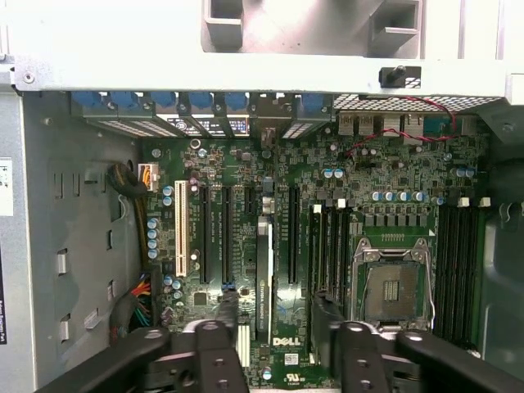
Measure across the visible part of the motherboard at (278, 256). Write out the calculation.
True span ≈ 27.6 cm
Endpoints: (152, 263), (444, 247)
Span in the image = sqrt((444 - 152)^2 + (263 - 247)^2) = 292 px
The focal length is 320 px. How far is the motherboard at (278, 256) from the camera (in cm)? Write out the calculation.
Depth = focal length * true span / span in the image = 320 * 27.6 / 292 = 30.2 cm
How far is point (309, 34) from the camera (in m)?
0.305
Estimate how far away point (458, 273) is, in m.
0.308
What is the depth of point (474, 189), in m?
0.305
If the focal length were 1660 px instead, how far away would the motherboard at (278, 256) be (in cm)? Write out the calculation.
Depth = focal length * true span / span in the image = 1660 * 27.6 / 292 = 156.9 cm
